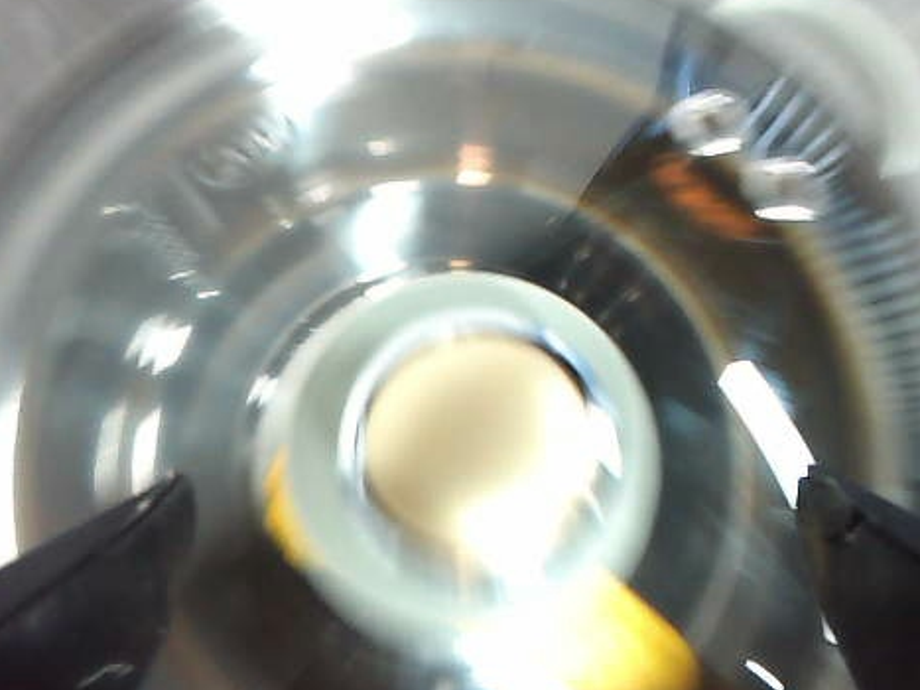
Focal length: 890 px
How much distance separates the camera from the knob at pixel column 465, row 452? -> about 152 millimeters
